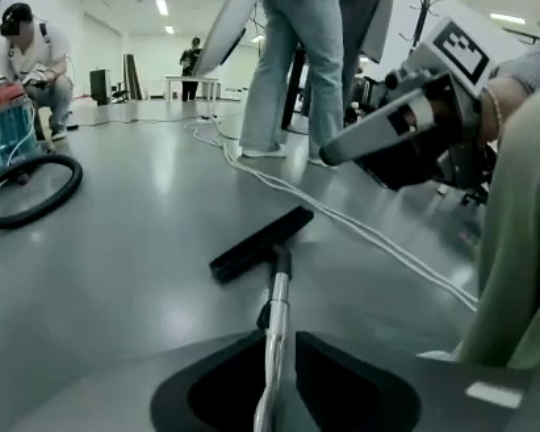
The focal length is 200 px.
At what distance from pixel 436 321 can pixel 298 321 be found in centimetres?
33.2

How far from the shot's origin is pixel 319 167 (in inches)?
42.36

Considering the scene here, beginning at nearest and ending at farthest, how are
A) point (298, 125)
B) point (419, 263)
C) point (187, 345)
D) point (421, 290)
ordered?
point (187, 345) < point (421, 290) < point (419, 263) < point (298, 125)

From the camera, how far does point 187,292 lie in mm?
322

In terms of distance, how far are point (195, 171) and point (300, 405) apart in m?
0.777

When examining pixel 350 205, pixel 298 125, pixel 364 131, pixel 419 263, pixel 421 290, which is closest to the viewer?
pixel 364 131

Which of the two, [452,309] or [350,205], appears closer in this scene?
[452,309]

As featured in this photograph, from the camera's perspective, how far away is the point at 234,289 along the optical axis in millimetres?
345

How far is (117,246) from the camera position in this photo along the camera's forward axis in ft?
1.241

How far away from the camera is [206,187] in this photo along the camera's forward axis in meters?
0.660

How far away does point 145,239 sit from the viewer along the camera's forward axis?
0.411 m

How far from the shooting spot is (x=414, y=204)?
93.2cm

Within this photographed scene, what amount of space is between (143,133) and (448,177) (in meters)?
1.540

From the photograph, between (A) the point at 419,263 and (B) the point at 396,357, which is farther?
(A) the point at 419,263

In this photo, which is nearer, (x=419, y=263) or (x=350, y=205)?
(x=419, y=263)

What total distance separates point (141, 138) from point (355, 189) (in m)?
1.249

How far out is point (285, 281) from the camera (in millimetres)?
344

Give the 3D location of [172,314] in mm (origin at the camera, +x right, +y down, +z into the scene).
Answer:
(-160, 157, 282)

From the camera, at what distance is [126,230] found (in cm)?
42.3

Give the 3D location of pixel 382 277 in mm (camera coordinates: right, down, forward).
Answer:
(274, 146, 423)

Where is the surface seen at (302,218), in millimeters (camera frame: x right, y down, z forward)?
(76, 5, 457)

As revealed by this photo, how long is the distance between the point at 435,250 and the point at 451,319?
32.9 cm

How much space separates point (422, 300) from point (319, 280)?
270mm
